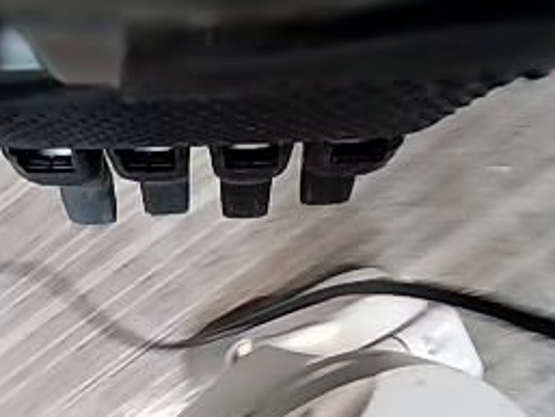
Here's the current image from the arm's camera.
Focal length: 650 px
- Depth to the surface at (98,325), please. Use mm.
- 597 mm
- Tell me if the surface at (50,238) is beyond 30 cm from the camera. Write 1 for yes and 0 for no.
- 1
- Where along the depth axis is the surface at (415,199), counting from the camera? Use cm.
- 61.2 cm
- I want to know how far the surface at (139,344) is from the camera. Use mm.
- 597 mm
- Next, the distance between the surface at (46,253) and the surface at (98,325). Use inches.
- 3.2 in
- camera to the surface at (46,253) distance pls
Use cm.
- 58.5 cm
